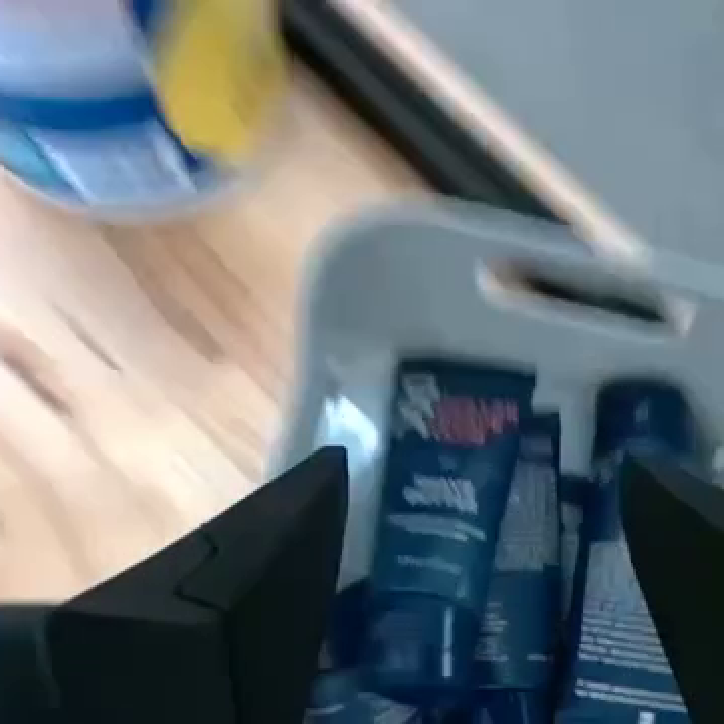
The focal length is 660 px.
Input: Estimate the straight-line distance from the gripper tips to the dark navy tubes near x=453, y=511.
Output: Approximately 5.7 cm.
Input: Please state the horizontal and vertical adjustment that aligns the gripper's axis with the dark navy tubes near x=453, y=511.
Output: Left: 0.3 cm, then down: 3.6 cm.
